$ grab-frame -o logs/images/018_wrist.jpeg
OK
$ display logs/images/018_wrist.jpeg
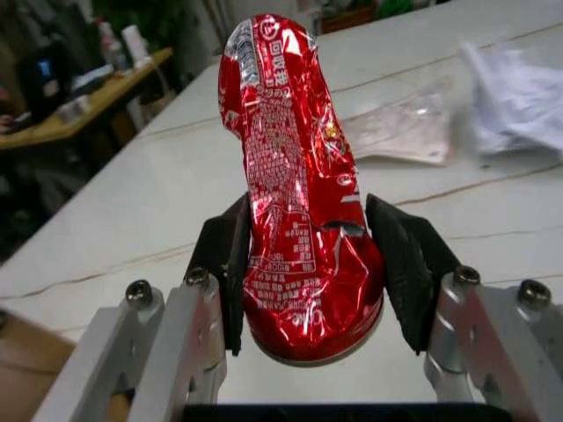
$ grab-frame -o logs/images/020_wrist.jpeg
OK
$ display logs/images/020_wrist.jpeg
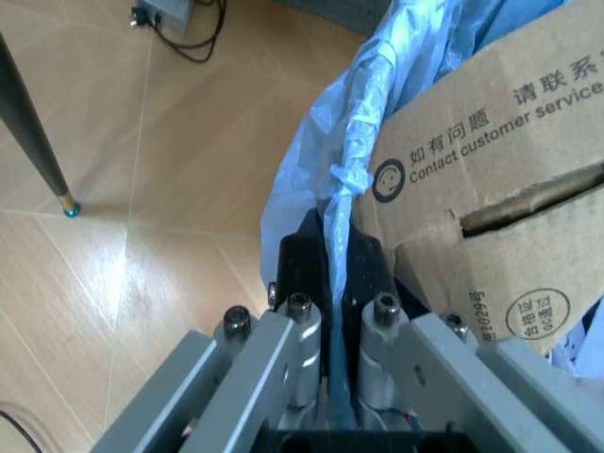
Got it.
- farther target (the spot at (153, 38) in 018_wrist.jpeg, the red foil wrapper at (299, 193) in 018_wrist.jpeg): the spot at (153, 38) in 018_wrist.jpeg
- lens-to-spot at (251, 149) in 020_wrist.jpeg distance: 89.9 centimetres
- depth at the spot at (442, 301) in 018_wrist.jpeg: 8.2 centimetres
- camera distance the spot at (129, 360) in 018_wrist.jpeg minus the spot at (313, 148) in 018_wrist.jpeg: -4.3 centimetres
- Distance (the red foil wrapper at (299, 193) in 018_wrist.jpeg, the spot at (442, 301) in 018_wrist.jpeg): 5.7 centimetres
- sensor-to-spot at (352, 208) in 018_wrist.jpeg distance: 11.3 centimetres
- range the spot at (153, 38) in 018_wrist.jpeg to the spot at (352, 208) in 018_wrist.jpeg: 282.3 centimetres
